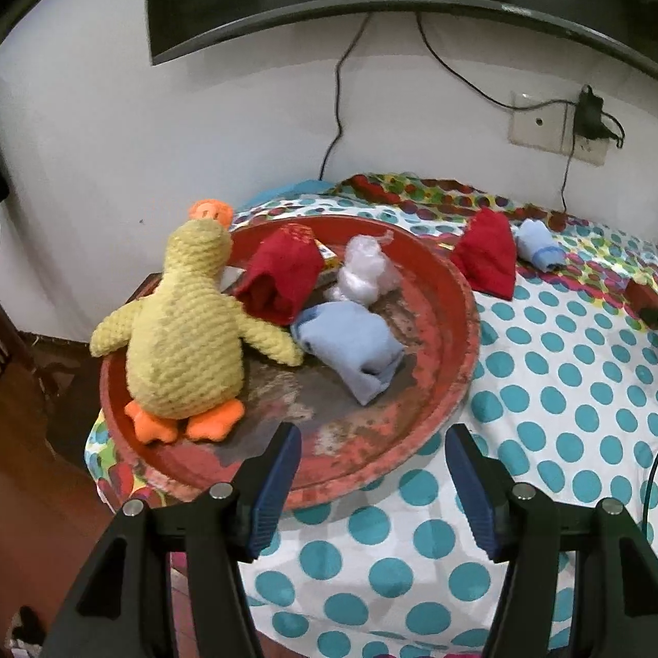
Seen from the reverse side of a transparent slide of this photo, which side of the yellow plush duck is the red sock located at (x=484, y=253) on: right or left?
Left.
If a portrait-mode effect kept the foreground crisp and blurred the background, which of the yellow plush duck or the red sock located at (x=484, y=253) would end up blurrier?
The red sock.
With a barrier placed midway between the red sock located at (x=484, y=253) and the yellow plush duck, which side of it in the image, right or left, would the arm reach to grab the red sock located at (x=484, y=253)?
Right.
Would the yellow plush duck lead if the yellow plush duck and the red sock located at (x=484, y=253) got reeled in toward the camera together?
Yes.
